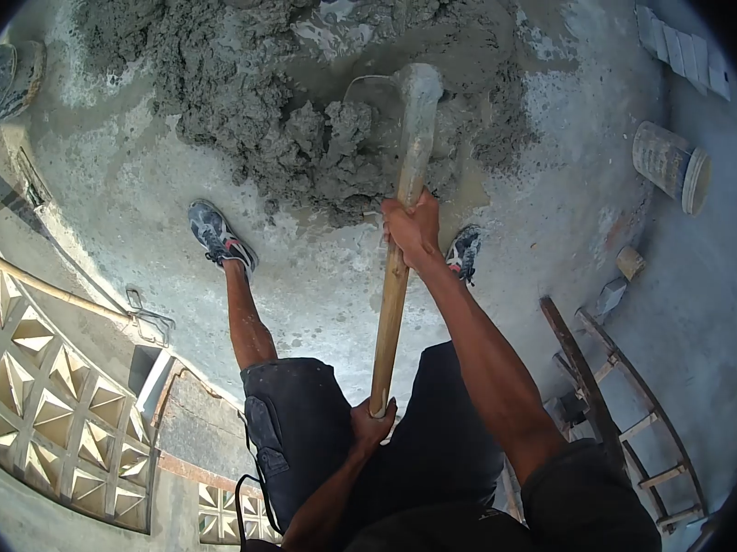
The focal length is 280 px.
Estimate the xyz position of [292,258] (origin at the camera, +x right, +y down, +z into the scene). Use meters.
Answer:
(-0.228, -0.053, 0.828)

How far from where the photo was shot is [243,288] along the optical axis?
69.0 centimetres

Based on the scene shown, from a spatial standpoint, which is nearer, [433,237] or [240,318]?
[433,237]

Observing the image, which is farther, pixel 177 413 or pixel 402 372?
pixel 402 372

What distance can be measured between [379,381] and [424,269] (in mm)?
235

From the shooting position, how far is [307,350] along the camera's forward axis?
1.119 metres

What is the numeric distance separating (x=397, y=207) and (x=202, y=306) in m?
0.826

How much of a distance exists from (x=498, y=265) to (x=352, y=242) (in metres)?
0.582

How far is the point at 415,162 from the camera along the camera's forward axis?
0.352m

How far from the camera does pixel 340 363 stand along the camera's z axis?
1246 millimetres

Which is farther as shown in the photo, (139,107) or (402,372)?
(402,372)

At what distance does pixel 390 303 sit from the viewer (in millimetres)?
434

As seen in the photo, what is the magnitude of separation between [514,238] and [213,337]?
121.5cm

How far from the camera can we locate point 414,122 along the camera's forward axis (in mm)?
329

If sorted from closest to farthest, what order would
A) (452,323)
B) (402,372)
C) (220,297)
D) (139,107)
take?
1. (452,323)
2. (139,107)
3. (220,297)
4. (402,372)

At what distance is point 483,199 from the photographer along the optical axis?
804 millimetres

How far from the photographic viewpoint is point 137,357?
927 mm

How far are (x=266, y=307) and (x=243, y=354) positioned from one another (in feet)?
1.233

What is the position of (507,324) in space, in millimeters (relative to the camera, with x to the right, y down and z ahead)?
(717, 247, 1325)

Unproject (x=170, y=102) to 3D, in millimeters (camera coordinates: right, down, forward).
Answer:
(-429, -389, 419)

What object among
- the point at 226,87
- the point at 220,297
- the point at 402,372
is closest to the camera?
the point at 226,87

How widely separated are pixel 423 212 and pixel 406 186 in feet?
0.148

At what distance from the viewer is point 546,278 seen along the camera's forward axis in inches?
45.44
